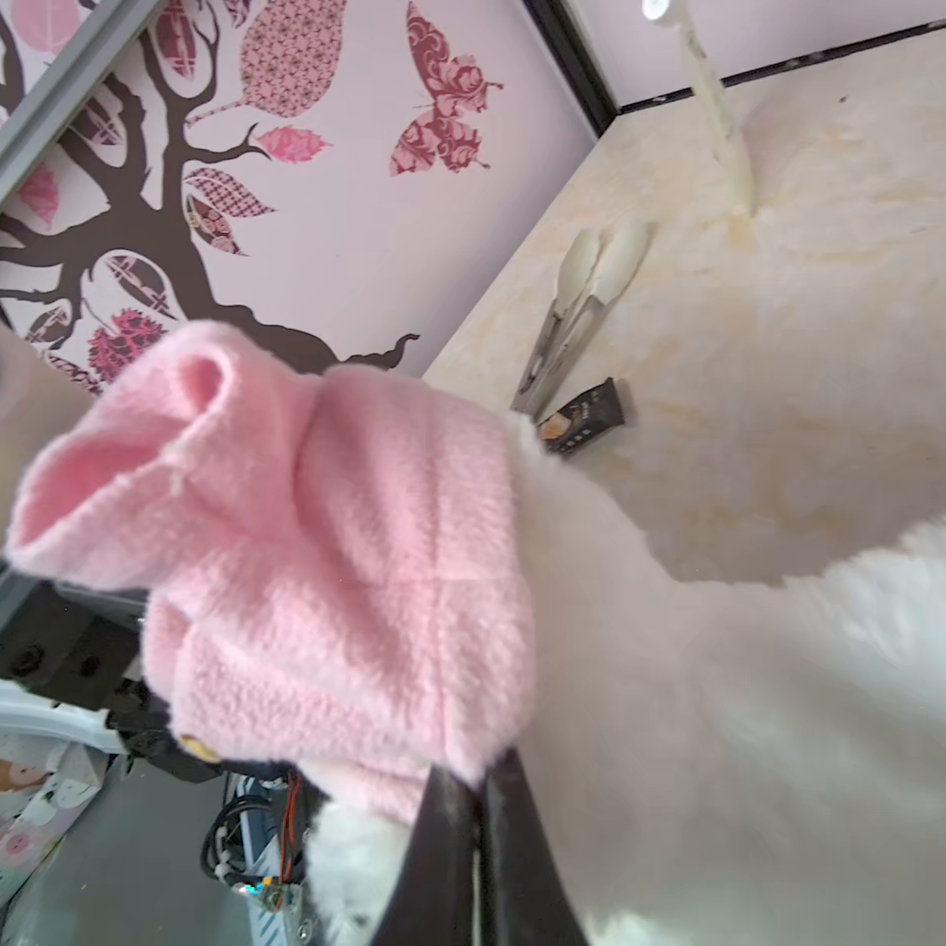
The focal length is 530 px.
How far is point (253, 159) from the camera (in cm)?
60.1
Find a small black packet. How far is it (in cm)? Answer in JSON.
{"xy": [589, 415], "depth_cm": 42.3}
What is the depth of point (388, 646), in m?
0.084
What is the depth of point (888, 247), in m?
0.346
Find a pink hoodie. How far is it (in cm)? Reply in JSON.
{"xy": [305, 507], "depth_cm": 9.2}
